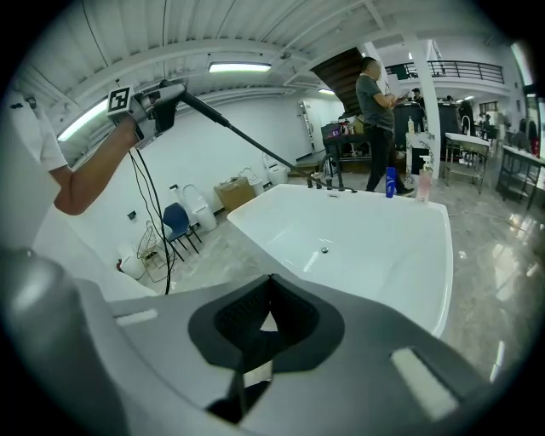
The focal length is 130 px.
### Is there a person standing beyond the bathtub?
Yes, a person is standing beyond the bathtub.

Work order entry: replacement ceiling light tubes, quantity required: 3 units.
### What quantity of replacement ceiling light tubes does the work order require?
The work order requires 3 units.

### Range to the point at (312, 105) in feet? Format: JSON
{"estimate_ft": 13.0}

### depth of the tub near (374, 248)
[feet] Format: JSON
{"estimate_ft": 2.5}

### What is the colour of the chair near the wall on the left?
The chair is blue.

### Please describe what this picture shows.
The picture shows a wide-angle view of a bright indoor workspace with a white bathtub, a standing person in the background, and an arm at the left holding a dark device, with a gripper in the foreground.

